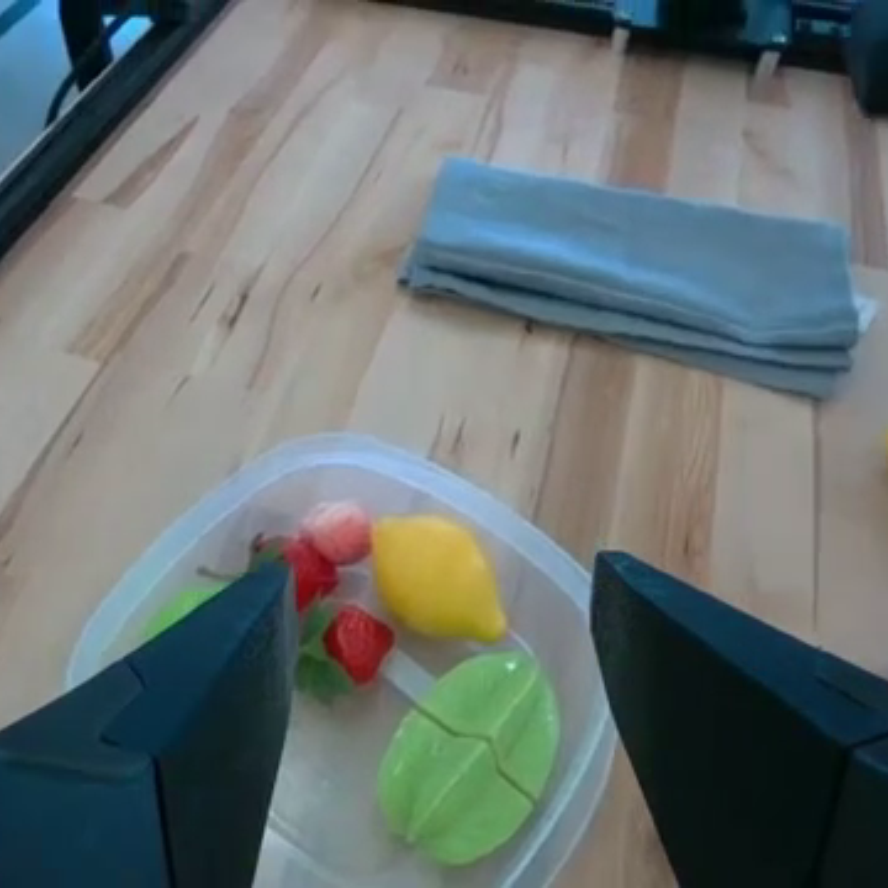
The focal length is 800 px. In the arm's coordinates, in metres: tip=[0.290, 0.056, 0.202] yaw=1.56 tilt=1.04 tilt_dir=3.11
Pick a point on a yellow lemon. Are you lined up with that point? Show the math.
Yellow lemon: at (437, 575)
Going straight down, the gripper lands: below the picture
Offset right in the picture: about 0.020 m
Offset up in the picture: about 0.098 m
Picture right, in the arm's axes = (cos(yaw), sin(yaw)) = (cos(1.56), sin(1.56)) = (0.011, 1.000)
Picture up, in the arm's axes = (-sin(yaw), cos(yaw)) = (-1.000, 0.011)
Move = offset right * picture right + offset up * picture up = 0.020 * (0.011, 1.000) + 0.098 * (-1.000, 0.011) = (-0.098, 0.021) m
New position = tip + move = (0.290, 0.056) + (-0.098, 0.021) = (0.192, 0.077) m
Length of the move = sqrt((-0.098)^2 + 0.021^2) = 0.100 m
Lined up (within 0.02 m)? 0.100 >= 0.02, so no
